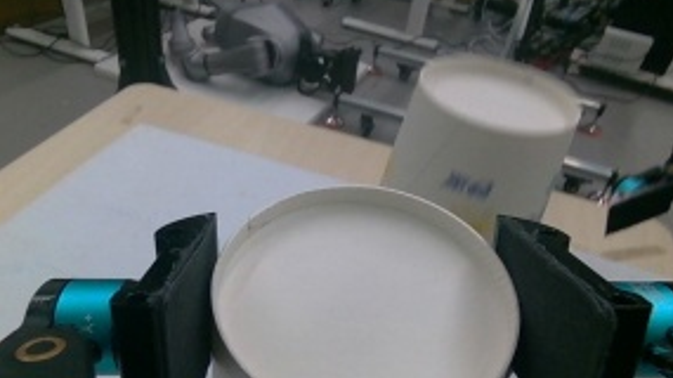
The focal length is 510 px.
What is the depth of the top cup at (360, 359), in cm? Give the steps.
Actual size ~ 4.7 cm
Endpoints: (213, 359), (511, 359)
Size in the image = 511 - 213 = 298 px
Distance = focal length * actual size / size in the image = 510 * 4.7 / 298 = 8.0 cm
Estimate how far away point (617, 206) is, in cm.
28.6
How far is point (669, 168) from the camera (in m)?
0.284
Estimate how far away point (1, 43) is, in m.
2.023
